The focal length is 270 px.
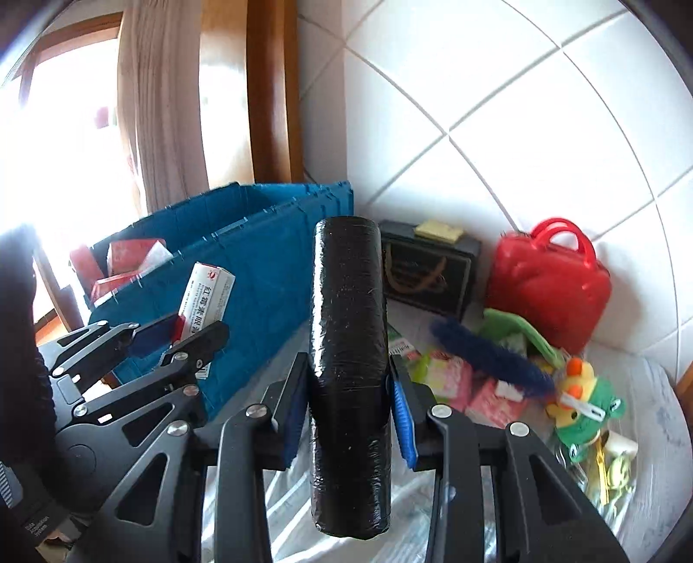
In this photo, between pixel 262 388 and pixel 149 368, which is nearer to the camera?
pixel 149 368

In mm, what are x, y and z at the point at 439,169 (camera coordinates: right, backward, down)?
(234, -586, -307)

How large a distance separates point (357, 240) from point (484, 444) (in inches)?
3.99

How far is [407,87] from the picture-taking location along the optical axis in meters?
0.512

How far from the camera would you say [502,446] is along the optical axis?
6.3 centimetres

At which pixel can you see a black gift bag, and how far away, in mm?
(429, 273), 582 mm

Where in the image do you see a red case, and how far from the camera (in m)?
(546, 282), 0.405 m

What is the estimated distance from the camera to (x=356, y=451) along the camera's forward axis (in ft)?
0.289

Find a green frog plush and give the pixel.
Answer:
(585, 412)

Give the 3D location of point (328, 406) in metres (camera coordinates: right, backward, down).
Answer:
(-0.007, -0.097, 0.044)

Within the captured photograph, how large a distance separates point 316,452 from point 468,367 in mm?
367

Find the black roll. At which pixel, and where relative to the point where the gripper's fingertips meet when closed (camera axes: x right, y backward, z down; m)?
(349, 373), offset (0.000, 0.029, -0.006)

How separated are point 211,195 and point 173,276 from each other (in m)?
0.509

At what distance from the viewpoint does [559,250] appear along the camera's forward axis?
1.239 feet

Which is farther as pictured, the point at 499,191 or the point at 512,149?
the point at 499,191

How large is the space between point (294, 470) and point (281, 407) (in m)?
0.287

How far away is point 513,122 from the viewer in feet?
1.388

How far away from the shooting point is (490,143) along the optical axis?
1.580ft

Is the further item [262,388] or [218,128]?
[218,128]

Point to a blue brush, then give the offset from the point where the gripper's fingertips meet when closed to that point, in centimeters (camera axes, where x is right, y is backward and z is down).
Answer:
(490, 357), offset (23.4, -25.3, 6.9)

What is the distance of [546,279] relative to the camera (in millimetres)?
403

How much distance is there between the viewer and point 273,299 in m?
0.400

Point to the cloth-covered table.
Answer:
(658,416)
